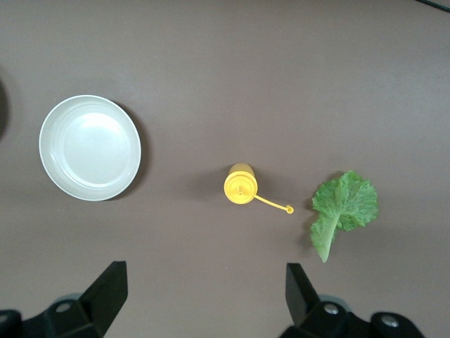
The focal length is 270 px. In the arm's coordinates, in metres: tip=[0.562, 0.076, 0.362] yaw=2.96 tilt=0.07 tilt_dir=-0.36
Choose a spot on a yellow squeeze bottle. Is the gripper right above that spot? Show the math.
Yellow squeeze bottle: at (241, 184)
Where the gripper would land: (228, 197)
Offset right in the picture ≈ 0.019 m
Offset up in the picture ≈ 0.018 m
Picture right, in the arm's axes = (cos(yaw), sin(yaw)) = (cos(2.96), sin(2.96)) = (-0.984, 0.181)
Picture up, in the arm's axes = (-sin(yaw), cos(yaw)) = (-0.181, -0.984)
Move = offset right × picture right + offset up × picture up = 0.019 × (-0.984, 0.181) + 0.018 × (-0.181, -0.984) = (-0.022, -0.014) m
Target = tip + move = (0.562, 0.076) + (-0.022, -0.014) = (0.540, 0.062) m
Length of the move = √((-0.022)² + (-0.014)²) = 0.026 m
Lined up (within 0.02 m)? 0.026 ≥ 0.02, so no
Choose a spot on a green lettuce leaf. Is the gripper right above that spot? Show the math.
Green lettuce leaf: at (346, 203)
Where the gripper would land: (228, 197)
Offset right in the picture ≈ 0.209 m
Offset up in the picture ≈ -0.038 m
Picture right, in the arm's axes = (cos(yaw), sin(yaw)) = (cos(2.96), sin(2.96)) = (-0.984, 0.181)
Picture up, in the arm's axes = (-sin(yaw), cos(yaw)) = (-0.181, -0.984)
Move = offset right × picture right + offset up × picture up = 0.209 × (-0.984, 0.181) + (-0.038) × (-0.181, -0.984) = (-0.199, 0.075) m
Target = tip + move = (0.562, 0.076) + (-0.199, 0.075) = (0.363, 0.151) m
Length of the move = √((-0.199)² + 0.075²) = 0.213 m
Lined up (within 0.02 m)? 0.213 ≥ 0.02, so no
